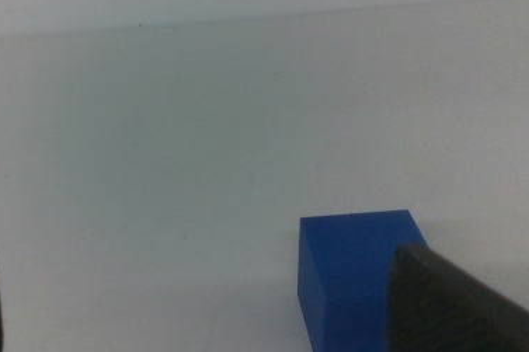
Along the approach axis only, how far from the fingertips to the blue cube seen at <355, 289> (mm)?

114

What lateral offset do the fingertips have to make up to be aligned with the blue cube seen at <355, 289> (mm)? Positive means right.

69

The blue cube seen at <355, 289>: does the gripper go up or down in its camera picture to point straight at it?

down

